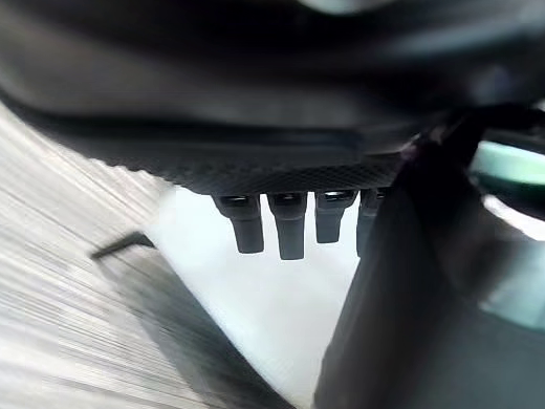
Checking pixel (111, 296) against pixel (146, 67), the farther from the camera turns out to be pixel (111, 296).
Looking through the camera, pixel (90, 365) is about 51.3 cm away.
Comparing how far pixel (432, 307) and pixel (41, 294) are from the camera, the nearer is pixel (432, 307).
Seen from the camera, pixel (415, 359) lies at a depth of 5.6 cm.
